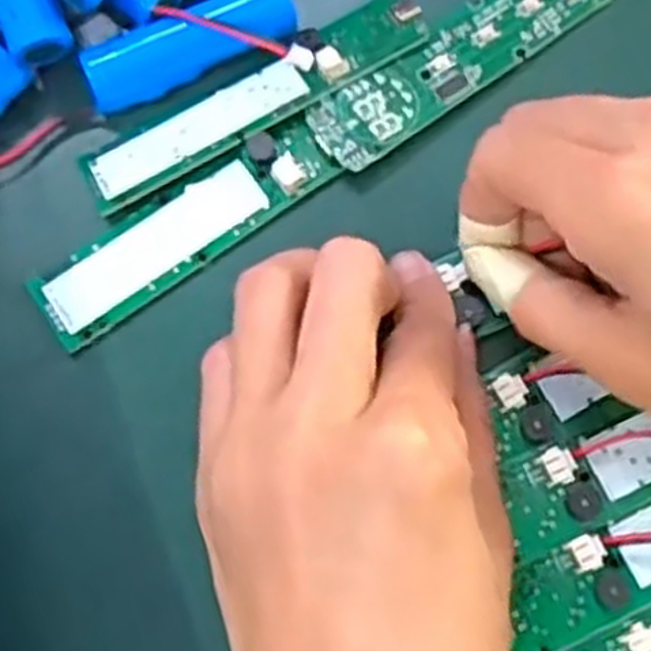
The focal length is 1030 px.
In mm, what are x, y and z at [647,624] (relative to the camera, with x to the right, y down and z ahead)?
(84, 78, 276)

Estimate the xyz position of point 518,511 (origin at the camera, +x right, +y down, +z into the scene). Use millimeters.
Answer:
(52, 50, 284)

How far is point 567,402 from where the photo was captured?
291mm

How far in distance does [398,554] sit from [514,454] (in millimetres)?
75

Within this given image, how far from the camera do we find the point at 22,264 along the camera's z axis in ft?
1.022

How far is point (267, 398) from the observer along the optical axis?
9.67 inches

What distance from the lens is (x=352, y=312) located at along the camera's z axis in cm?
24.7

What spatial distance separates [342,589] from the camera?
22.7cm

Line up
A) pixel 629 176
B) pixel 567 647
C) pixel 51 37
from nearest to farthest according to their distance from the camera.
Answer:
pixel 629 176
pixel 567 647
pixel 51 37

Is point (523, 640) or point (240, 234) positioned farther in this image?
point (240, 234)

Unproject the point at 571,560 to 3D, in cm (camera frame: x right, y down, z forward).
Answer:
(6.6, 6.3, 28.1)

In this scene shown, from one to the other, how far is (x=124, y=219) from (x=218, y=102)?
1.85 inches

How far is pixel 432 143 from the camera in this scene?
0.317 m

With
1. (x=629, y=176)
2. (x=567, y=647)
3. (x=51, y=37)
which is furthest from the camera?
(x=51, y=37)

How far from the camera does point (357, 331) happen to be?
0.246 m

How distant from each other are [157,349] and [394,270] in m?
0.073

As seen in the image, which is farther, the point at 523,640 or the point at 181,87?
the point at 181,87

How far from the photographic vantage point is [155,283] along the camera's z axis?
1.007 ft

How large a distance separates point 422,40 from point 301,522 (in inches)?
6.32

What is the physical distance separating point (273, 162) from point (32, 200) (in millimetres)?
75

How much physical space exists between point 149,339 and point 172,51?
0.091 m

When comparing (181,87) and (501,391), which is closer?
(501,391)

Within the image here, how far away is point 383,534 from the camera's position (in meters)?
0.224
